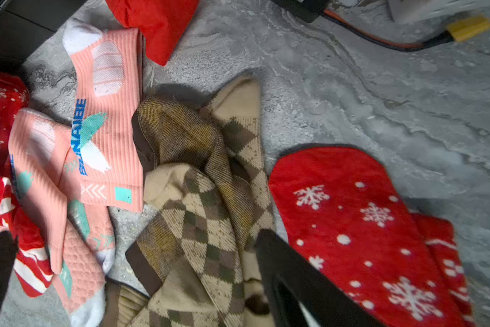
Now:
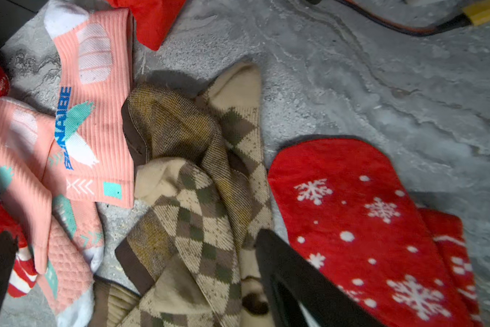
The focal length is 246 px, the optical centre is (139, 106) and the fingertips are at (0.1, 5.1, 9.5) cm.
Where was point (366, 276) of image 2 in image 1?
[363, 278]
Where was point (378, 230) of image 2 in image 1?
[373, 234]
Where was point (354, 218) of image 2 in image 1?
[350, 223]
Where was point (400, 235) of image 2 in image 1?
[394, 238]
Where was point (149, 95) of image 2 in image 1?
[157, 106]
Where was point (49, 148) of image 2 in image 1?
[65, 155]
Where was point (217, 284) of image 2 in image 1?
[221, 284]
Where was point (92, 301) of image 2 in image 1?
[104, 301]
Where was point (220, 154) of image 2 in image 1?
[222, 160]
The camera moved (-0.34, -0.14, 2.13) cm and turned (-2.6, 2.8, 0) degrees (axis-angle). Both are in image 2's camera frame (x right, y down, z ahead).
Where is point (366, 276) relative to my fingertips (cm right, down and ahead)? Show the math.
In image 1: (363, 278)
Lens distortion: small
Without the rotation = (363, 278) rotated by (2.6, -2.8, 0) degrees = (336, 255)
Shift in x = 336 - 366 = -30 px
Pixels from centre = 336 - 139 = 197 px
Depth = (focal length · move right - pixels from centre · move ahead) / shift = (246 · (-0.34) - 197 · 2.13) / (-30) = (-83.64 - 419.61) / (-30) = -503.25 / (-30) = 16.8 cm
Right of the camera ≈ 15.6 cm
Down from the camera ≈ 10.9 cm
From the fingertips = (right, down, depth) - fingertips = (15.6, 10.9, 16.8) - (0.1, 5.1, 9.5) = (15.5, 5.8, 7.3) cm
Between the fingers? no
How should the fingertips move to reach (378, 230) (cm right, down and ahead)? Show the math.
In image 1: (373, 234)
Lens distortion: small
Without the rotation = (373, 234) rotated by (2.6, -2.8, 0) degrees = (346, 215)
Shift in x = 346 - 378 = -32 px
Pixels from centre = 346 - 139 = 207 px
Depth = (focal length · move right - pixels from centre · move ahead) / shift = (246 · (-0.34) - 207 · 2.13) / (-32) = (-83.64 - 440.91) / (-32) = -524.55 / (-32) = 16.4 cm
Right of the camera ≈ 16.0 cm
Down from the camera ≈ 7.7 cm
From the fingertips = (right, down, depth) - fingertips = (16.0, 7.7, 16.4) - (0.1, 5.1, 9.5) = (15.9, 2.6, 6.9) cm
Between the fingers? no
